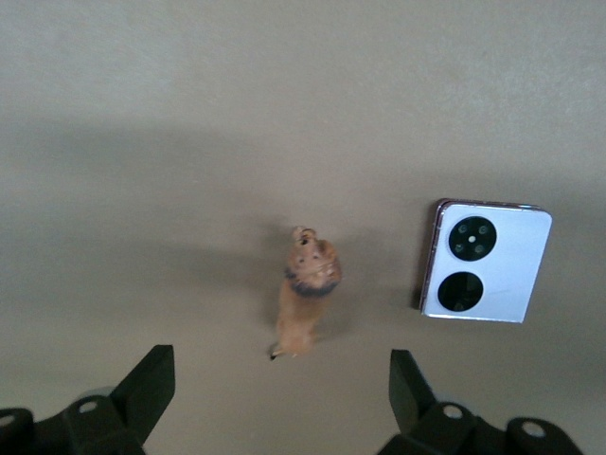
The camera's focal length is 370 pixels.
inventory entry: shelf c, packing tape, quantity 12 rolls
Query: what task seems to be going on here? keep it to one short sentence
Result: a gripper looks to be reaching toward the items on the surface, maybe to pick one up.
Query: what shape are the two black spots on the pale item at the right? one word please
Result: round
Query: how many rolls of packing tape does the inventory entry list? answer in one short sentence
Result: the entry lists 12 rolls of packing tape.
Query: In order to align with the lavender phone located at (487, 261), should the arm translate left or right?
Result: right
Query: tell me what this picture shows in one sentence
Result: a small brown animal figurine and a pale lavender folded phone sit on a plain greyish surface, with two black gripper fingers at the bottom edge.
